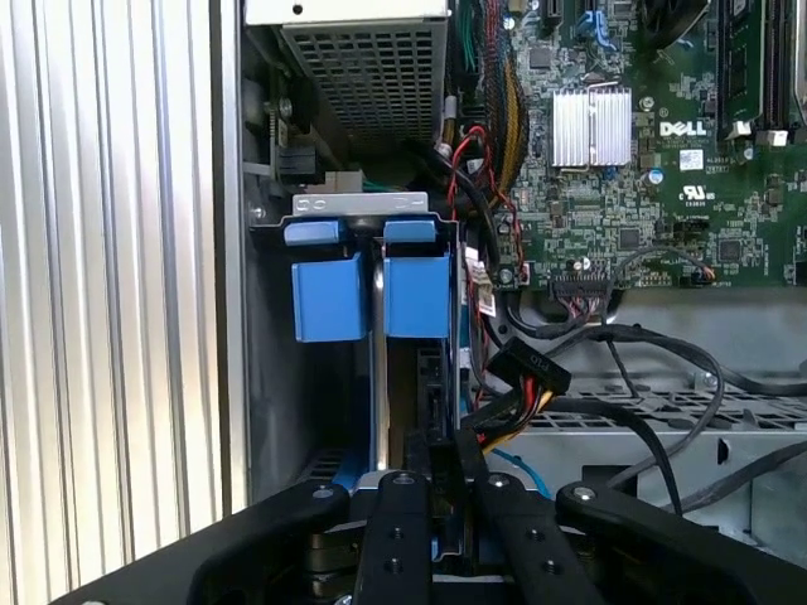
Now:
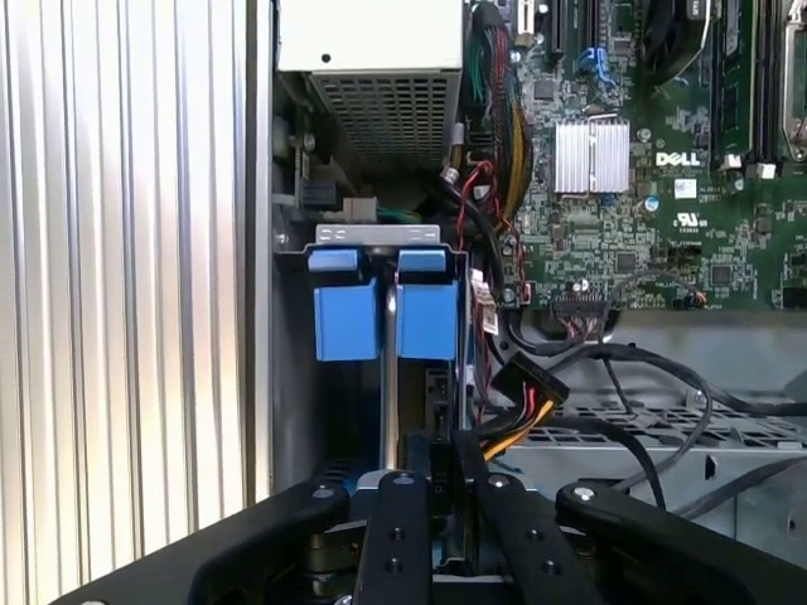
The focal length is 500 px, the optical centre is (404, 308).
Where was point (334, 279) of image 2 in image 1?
[314, 254]
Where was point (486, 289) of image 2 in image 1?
[481, 268]
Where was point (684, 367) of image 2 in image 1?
[693, 347]
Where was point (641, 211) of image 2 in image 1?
[644, 184]
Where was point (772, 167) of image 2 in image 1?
[783, 133]
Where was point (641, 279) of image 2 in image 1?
[645, 256]
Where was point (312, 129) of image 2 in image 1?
[288, 94]
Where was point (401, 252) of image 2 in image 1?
[387, 223]
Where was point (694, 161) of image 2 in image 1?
[700, 131]
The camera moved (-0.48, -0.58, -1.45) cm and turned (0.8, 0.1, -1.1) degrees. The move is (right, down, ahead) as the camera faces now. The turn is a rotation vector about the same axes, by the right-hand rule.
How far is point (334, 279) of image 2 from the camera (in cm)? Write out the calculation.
Same point in image 1: (314, 254)
Lens distortion: small
With the camera's turn undone = (314, 254) rotated by (-0.8, -0.1, 1.1) degrees = (314, 259)
Disparity in x = 314 - 334 = -20 px
Pixels from centre = 314 - 404 = -90 px
Depth = (focal length * move right - pixels from centre * move ahead) / disparity = (500 * (-0.48) - (-90) * (-1.45)) / (-20) = (-240 - 130.5) / (-20) = -370.5 / (-20) = 18.5 cm
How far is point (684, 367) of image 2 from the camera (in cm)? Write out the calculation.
Same point in image 1: (693, 347)
Lens distortion: small
With the camera's turn undone = (693, 347) rotated by (-0.8, -0.1, 1.1) degrees = (691, 360)
Disparity in x = 691 - 684 = 7 px, too small to triangulate
Depth ≈ 31.1 cm
